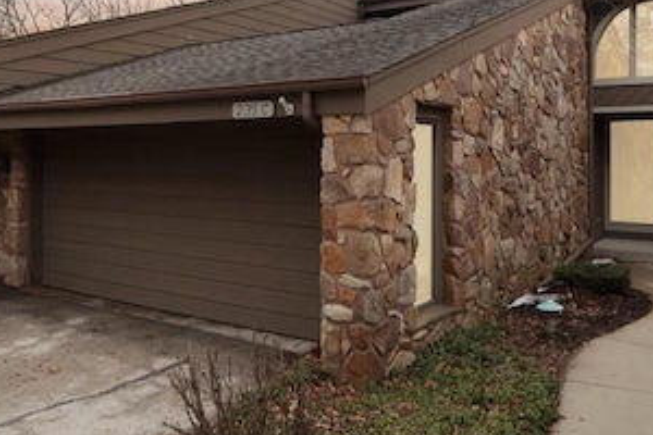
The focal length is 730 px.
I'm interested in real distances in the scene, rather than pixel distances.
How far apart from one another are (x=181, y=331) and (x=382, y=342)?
2.50 m

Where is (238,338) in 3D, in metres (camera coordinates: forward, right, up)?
(7.11, -0.85, -1.13)

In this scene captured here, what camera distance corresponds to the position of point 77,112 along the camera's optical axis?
768cm

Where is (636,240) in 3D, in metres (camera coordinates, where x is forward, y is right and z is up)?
(12.28, 5.16, -0.35)

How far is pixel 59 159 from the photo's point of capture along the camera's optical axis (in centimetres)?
914

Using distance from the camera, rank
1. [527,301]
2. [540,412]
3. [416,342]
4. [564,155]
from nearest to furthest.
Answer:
[540,412], [416,342], [527,301], [564,155]

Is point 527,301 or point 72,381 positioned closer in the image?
point 72,381

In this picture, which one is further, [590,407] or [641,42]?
[641,42]

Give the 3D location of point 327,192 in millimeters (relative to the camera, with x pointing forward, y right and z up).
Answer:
(5671, 6, 207)

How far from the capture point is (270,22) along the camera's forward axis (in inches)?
479

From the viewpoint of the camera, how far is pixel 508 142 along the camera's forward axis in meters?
8.03

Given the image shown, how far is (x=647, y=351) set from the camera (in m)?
6.72

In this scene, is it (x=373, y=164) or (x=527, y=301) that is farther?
(x=527, y=301)

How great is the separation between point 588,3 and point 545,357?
6.42m

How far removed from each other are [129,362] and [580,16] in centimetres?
800

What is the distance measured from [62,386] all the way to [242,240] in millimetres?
2246

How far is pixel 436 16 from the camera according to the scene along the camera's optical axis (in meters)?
8.40

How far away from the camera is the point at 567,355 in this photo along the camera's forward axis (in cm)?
657

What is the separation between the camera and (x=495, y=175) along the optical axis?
7711mm

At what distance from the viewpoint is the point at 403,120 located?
19.1 feet

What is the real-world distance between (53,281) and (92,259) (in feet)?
2.86

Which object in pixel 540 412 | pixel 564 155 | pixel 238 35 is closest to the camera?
pixel 540 412

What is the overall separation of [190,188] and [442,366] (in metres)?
3.33
